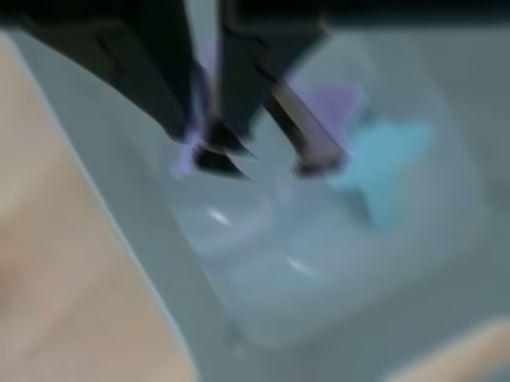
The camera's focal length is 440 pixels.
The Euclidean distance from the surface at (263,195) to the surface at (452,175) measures 0.080 m.
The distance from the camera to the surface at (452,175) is 0.182 m.
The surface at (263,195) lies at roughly 0.184 m from the camera.
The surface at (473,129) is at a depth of 0.169 m.
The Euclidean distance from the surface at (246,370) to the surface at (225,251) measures 0.049 m.
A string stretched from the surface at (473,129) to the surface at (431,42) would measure 0.037 m.
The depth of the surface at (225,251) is 0.185 m.
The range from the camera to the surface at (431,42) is 0.165 m.
